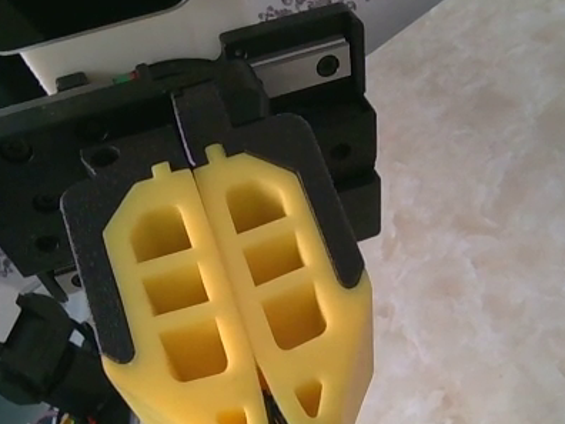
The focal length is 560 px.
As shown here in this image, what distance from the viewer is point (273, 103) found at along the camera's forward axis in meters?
0.148

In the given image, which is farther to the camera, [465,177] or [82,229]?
[465,177]

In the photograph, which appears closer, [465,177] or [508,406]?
[508,406]

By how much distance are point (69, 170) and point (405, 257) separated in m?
0.368

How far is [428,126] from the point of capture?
552 mm

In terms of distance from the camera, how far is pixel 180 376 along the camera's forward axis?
0.336 feet

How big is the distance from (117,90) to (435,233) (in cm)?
37.2

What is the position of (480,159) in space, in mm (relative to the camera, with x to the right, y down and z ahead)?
(171, -45, 483)

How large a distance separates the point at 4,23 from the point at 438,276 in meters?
0.378

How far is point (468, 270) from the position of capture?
1.368 ft

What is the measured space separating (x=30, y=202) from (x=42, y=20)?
4.5cm

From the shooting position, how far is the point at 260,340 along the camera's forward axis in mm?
99

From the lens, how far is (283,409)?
94 millimetres

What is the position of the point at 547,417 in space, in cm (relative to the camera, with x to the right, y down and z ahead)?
(15.7, 12.1, 31.5)

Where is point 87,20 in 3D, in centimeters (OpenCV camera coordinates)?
(-3.5, -3.5, 10.7)

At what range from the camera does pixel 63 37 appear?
0.108 m

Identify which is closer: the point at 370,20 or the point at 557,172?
the point at 557,172

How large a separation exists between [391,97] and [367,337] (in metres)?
0.547

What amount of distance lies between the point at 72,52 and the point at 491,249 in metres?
0.357

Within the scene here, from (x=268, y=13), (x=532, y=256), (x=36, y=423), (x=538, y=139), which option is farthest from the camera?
(x=268, y=13)

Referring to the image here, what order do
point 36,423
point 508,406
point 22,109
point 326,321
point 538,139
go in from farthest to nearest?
point 36,423 > point 538,139 > point 508,406 > point 22,109 > point 326,321

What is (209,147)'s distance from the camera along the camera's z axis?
0.380 ft

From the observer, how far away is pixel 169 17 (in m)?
0.132
